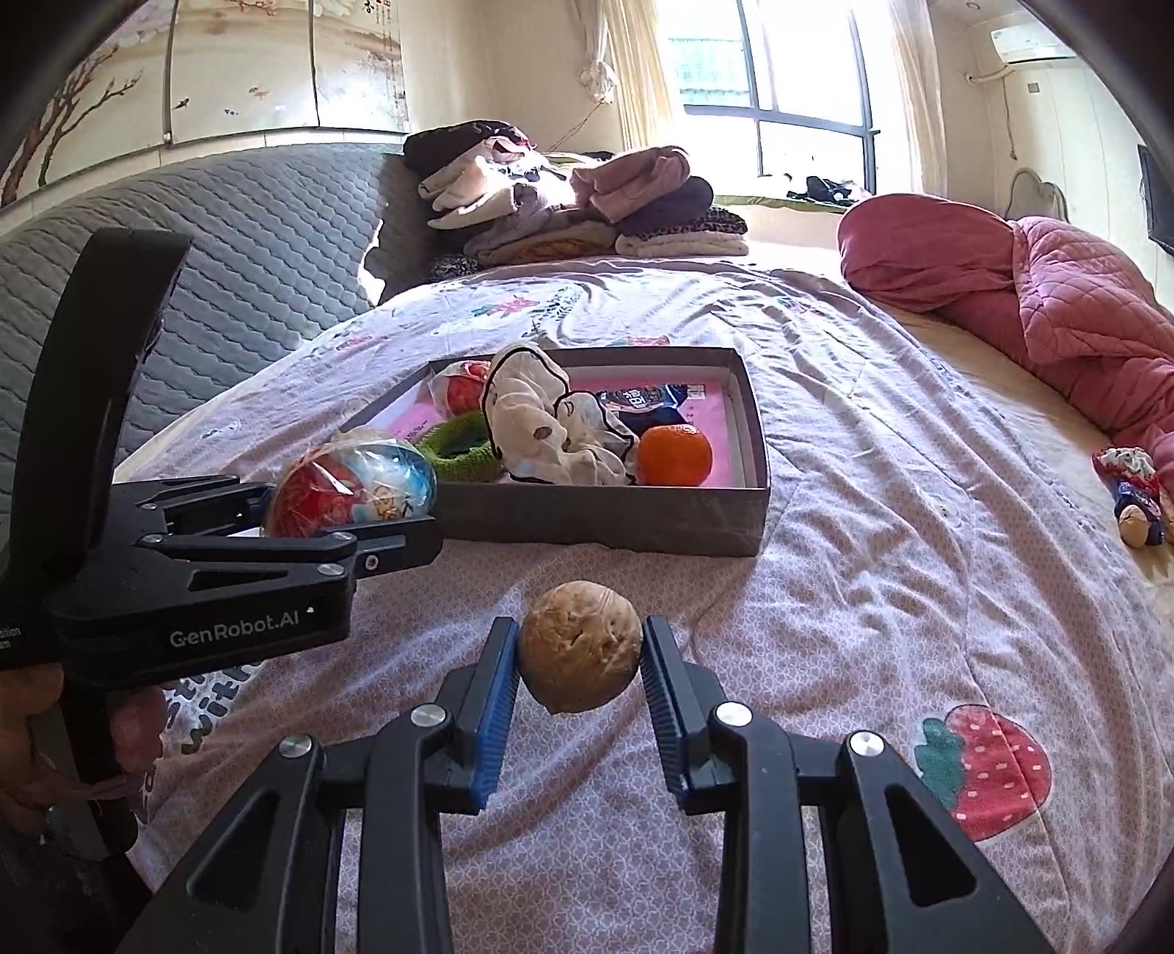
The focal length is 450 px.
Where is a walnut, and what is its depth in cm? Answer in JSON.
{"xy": [580, 646], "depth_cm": 10.3}
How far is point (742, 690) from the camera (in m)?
0.147
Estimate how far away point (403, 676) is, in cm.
16.7
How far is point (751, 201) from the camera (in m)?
2.141
